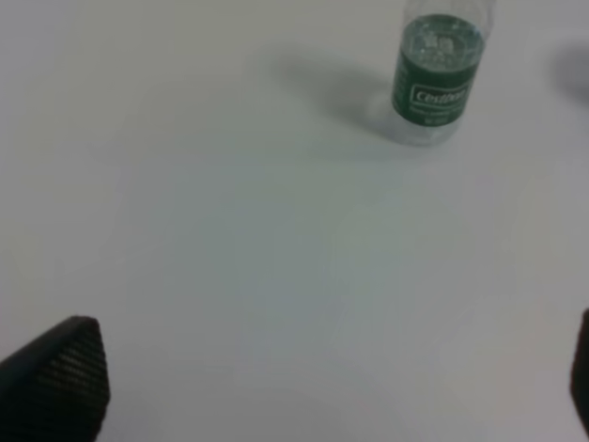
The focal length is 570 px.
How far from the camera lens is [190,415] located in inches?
12.88

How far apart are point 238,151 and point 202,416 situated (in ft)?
0.662

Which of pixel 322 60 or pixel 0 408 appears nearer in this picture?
pixel 0 408

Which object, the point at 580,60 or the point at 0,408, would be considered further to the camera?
the point at 580,60

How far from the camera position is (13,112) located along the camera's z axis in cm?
47.1

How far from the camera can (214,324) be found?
36.1cm

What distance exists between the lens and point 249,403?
1.084 ft

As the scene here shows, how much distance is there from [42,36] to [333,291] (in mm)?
365

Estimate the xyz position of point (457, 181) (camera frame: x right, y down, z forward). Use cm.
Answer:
(12.1, -2.9, 42.3)

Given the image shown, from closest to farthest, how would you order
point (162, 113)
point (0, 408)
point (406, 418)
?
1. point (0, 408)
2. point (406, 418)
3. point (162, 113)

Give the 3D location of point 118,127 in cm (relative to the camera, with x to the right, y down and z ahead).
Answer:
(-14.0, -7.5, 45.9)

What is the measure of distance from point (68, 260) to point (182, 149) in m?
0.119

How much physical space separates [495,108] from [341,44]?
0.480 ft

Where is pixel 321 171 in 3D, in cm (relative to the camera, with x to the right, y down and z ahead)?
(2.1, -3.7, 43.1)

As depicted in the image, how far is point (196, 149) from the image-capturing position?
44.5cm

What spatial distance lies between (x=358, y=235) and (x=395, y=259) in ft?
0.102

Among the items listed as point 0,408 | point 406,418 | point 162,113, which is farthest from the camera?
point 162,113

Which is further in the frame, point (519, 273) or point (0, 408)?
point (519, 273)

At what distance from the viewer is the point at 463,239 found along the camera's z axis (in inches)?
15.52

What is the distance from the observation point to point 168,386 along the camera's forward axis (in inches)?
13.30

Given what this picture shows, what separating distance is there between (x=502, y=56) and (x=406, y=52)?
163 millimetres

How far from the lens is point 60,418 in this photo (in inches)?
4.40

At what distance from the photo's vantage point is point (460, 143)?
1.461 feet
